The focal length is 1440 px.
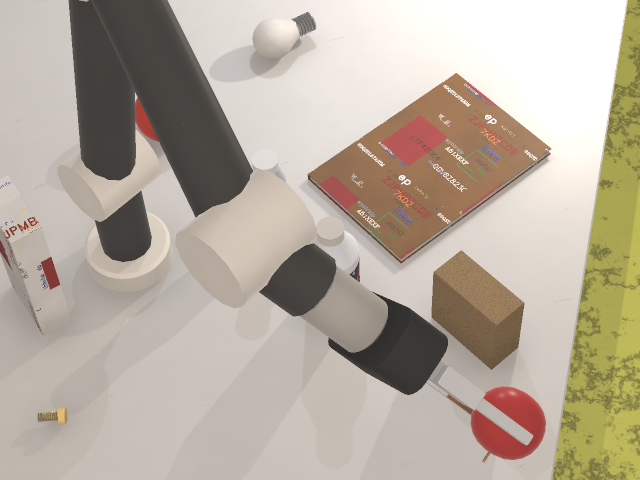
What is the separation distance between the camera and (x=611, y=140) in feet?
8.313

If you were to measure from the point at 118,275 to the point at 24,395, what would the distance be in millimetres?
168

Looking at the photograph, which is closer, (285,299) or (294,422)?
(285,299)

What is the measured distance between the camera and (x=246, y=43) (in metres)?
1.869

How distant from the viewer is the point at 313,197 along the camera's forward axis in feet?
5.630

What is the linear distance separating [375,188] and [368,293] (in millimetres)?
559

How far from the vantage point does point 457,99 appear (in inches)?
70.28

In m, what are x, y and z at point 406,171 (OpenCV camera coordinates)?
(0.103, -0.082, 1.721)

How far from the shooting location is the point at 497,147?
5.701 feet

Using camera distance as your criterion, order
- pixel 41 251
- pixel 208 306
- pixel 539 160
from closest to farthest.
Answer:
pixel 41 251, pixel 208 306, pixel 539 160

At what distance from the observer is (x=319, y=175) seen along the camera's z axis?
172.2 cm

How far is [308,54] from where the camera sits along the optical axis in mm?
1853

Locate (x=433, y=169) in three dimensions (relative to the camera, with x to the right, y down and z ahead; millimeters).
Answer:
(135, -84, 1721)

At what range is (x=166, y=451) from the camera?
1.523 metres

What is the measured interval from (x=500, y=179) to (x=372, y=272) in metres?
0.197

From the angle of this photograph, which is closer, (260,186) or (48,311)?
(260,186)

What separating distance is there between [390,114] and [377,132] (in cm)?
4.2

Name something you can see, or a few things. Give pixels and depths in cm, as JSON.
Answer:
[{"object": "bulb", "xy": [281, 34], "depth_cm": 181.2}, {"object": "box", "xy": [30, 261], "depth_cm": 150.8}]
